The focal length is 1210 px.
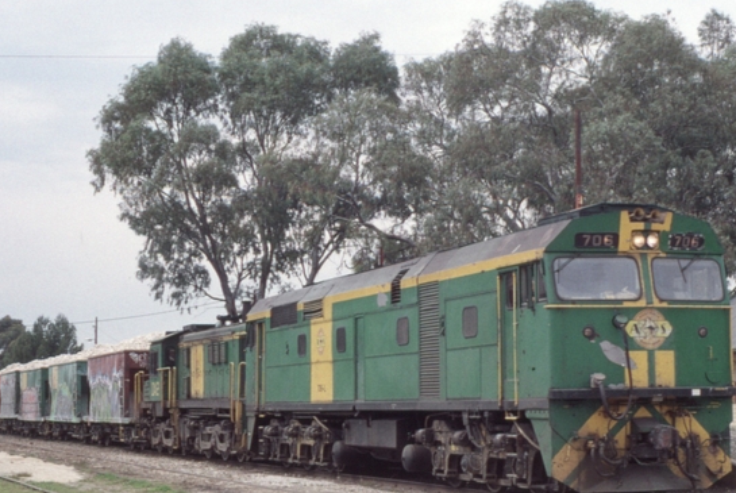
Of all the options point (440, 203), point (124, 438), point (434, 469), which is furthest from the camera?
point (440, 203)

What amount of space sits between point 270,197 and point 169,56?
25.4 feet

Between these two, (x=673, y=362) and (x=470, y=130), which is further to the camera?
(x=470, y=130)

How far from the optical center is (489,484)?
660 inches

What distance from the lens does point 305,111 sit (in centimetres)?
5204

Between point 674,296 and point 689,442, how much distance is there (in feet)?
6.06

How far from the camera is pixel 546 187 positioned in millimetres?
45091

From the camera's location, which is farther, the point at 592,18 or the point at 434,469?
the point at 592,18

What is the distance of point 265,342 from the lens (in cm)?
2453

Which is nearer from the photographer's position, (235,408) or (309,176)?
(235,408)

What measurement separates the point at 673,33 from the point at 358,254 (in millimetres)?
15002

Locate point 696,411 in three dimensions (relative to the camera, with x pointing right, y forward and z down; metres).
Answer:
(4.14, 15.11, 2.08)

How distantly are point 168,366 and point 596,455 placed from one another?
64.0ft

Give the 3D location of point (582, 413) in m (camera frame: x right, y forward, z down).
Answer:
(2.63, 14.71, 2.05)

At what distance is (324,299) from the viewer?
21.7 meters

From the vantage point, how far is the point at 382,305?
63.5ft

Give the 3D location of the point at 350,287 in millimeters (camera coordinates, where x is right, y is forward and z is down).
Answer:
(-301, 20843, 697)

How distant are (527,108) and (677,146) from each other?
19.0 ft

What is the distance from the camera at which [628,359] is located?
14.9 meters

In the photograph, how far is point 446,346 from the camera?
17.3 metres

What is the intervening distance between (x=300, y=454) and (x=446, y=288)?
7349mm

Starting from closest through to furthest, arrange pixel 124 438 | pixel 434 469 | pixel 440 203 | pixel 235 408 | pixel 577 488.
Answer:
pixel 577 488, pixel 434 469, pixel 235 408, pixel 124 438, pixel 440 203

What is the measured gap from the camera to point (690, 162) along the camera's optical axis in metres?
44.0
